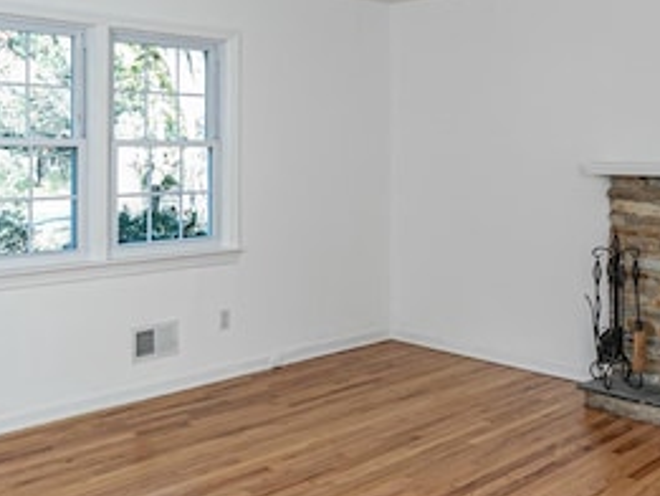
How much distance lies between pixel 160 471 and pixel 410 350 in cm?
267

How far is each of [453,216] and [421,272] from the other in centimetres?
52

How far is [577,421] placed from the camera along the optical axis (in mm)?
4607

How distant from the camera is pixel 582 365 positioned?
17.5 feet

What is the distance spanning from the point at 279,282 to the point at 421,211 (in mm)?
1245

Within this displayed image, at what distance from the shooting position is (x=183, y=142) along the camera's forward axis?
517cm

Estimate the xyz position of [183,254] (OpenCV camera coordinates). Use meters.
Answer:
(-0.88, 0.03, 5.09)

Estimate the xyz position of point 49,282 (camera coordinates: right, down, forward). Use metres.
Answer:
(-1.49, 0.18, 4.49)

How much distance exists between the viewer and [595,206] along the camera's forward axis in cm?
519

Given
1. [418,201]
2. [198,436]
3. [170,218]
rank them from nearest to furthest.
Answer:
[198,436]
[170,218]
[418,201]

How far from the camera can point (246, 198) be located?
5432mm

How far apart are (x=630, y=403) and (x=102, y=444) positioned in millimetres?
2767

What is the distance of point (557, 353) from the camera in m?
5.46

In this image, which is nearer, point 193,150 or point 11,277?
point 11,277

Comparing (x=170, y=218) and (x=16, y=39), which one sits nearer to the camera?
(x=16, y=39)

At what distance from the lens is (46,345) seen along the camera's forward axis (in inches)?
177

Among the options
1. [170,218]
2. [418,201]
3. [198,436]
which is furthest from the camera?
[418,201]

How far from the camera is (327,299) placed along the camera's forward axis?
6.04 meters

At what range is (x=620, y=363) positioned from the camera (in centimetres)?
501

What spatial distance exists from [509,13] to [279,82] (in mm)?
1572

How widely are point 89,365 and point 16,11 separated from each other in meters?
1.92

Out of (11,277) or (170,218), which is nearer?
(11,277)

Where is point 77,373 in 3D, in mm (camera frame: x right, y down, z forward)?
(-1381, 677, 4636)
